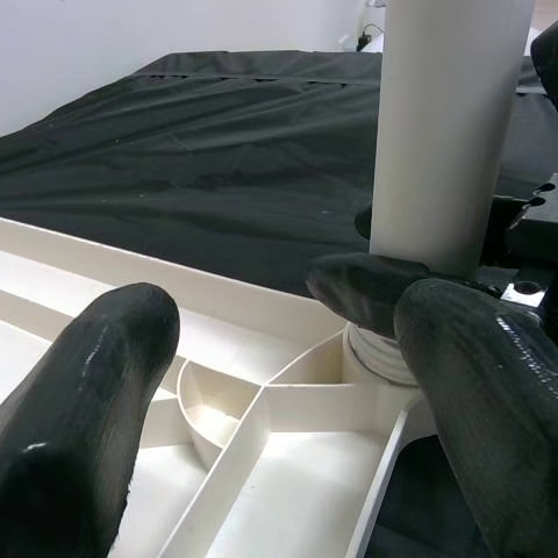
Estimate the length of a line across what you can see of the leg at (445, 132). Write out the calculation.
Actual size ≈ 3.4 cm
Edge pixels: (377, 127), (505, 138)
Apparent size = √((505 − 377)² + (138 − 127)²) = 128 px
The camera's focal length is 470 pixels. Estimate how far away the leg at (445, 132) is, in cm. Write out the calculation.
Distance = focal length × actual size / apparent size = 470 × 3.4 / 128 = 12.5 cm
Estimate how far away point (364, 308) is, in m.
0.138
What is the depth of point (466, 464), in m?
0.072
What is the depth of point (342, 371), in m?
0.172
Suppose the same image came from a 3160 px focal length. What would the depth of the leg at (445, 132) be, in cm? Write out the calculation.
Distance = focal length × actual size / apparent size = 3160 × 3.4 / 128 = 83.9 cm
